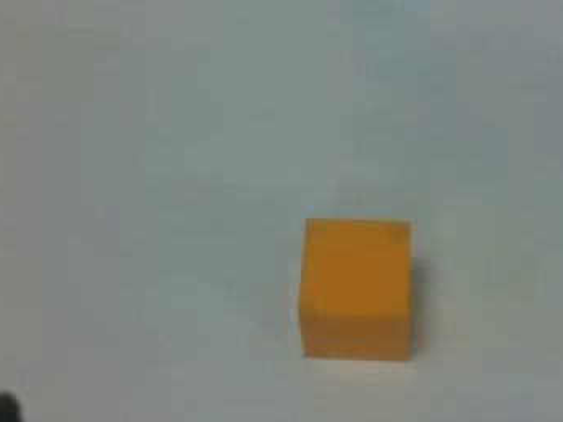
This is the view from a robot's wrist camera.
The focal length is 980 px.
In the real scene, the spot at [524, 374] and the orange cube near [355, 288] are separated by 0.08 m, point to point.
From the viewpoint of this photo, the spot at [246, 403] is 0.38 m away.
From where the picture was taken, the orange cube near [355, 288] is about 0.36 m away.
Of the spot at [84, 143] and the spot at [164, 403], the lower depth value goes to the spot at [164, 403].
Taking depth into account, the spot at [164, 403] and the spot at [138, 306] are 0.04 m apart.
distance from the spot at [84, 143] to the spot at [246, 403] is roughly 0.15 m
